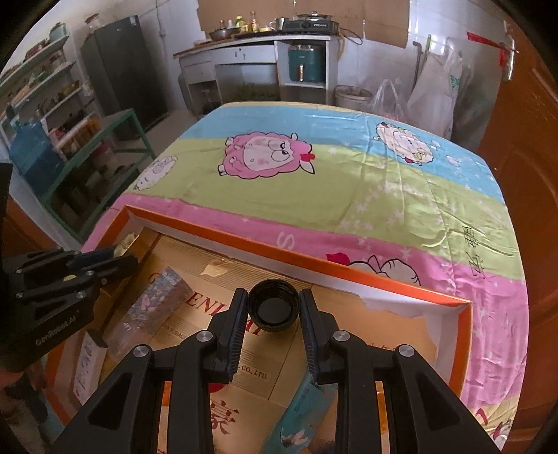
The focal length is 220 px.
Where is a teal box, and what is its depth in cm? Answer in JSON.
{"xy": [303, 408], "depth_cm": 9.2}
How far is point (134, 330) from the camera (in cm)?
11.5
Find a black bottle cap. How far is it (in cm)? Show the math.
Location: (273, 308)
Opposite edges: (274, 278), (274, 332)
Size in the image = 332 - 278 = 54 px
True size ≈ 3.2 cm
Distance from the camera = focal length * true size / size in the image = 220 * 3.2 / 54 = 13.0 cm
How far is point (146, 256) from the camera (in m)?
0.176
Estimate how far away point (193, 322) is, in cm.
13.9
